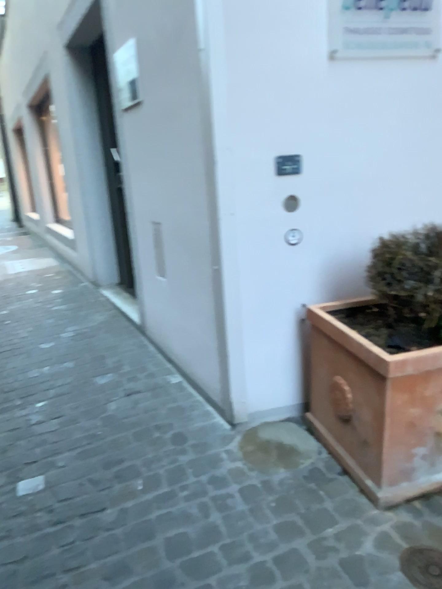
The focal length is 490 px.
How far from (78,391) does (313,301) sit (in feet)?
4.44

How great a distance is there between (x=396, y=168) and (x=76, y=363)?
6.82 ft

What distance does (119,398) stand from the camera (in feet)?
8.19

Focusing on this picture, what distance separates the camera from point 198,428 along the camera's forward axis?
2.18 meters

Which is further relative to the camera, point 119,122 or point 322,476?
point 119,122

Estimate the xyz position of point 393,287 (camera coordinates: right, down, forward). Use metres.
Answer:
(0.61, 0.00, 1.70)

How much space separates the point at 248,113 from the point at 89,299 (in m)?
2.82

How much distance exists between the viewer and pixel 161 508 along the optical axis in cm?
171

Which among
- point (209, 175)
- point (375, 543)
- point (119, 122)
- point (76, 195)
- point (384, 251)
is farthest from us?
point (76, 195)

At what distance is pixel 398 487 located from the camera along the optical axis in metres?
1.65

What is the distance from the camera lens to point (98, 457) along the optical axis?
6.63ft

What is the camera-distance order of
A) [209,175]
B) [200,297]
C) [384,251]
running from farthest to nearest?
1. [200,297]
2. [209,175]
3. [384,251]

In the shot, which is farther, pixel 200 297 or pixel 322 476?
pixel 200 297

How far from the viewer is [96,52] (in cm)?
393

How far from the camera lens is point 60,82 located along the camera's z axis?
13.9 feet

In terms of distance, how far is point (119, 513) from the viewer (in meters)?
1.70

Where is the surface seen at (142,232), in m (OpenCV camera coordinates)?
(-0.46, -0.33, 2.90)

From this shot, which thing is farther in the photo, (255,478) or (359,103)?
(359,103)

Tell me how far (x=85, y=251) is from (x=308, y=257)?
302 centimetres

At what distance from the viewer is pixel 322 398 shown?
6.64ft

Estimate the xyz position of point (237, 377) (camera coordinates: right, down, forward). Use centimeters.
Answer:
(7, 38, 209)

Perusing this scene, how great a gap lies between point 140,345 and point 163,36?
184 centimetres

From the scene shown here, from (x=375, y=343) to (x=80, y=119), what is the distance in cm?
345
